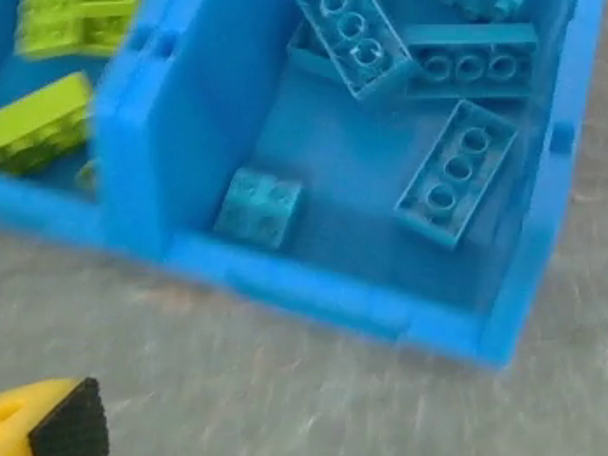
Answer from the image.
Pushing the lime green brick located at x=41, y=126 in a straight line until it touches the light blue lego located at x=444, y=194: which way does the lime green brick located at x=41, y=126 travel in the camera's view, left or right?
right

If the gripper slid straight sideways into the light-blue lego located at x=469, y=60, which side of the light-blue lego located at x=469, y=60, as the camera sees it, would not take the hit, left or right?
right

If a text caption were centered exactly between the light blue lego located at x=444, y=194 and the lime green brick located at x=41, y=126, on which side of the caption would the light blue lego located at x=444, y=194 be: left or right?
right

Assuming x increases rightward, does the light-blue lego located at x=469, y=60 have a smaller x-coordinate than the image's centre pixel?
no

